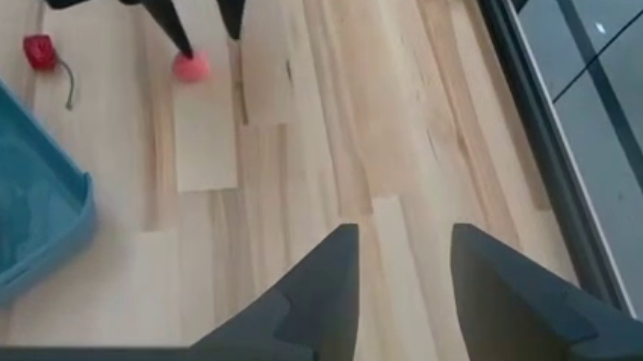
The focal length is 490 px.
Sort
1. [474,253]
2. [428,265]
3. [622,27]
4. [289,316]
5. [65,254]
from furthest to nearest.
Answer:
[622,27], [428,265], [65,254], [474,253], [289,316]

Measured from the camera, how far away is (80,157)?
352 millimetres

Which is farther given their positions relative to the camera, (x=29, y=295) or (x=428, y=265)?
(x=428, y=265)

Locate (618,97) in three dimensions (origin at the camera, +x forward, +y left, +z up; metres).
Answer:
(1.637, -1.057, 0.296)

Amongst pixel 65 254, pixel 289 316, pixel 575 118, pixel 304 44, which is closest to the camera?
pixel 289 316

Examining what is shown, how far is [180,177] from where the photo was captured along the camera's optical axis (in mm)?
357

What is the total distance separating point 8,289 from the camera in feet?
0.91

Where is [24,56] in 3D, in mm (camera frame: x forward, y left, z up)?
(377, 218, 92)

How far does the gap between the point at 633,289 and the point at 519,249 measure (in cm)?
125.1

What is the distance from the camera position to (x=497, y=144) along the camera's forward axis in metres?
0.41

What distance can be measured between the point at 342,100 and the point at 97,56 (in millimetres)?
192

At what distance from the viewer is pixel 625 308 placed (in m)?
0.35

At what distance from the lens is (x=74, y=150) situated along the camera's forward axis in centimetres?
35.3

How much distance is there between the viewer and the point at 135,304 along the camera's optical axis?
32.0 centimetres

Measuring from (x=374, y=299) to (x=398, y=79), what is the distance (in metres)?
0.19

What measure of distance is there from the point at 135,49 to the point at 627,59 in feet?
6.21

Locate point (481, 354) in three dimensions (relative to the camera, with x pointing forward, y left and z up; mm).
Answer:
(86, -28, -31)

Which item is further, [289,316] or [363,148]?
[363,148]

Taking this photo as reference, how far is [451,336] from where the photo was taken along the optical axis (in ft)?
1.13

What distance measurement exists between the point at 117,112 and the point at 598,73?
5.803ft

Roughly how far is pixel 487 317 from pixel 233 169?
0.986ft

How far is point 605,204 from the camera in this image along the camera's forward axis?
4.744ft

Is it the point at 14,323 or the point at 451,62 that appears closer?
the point at 14,323
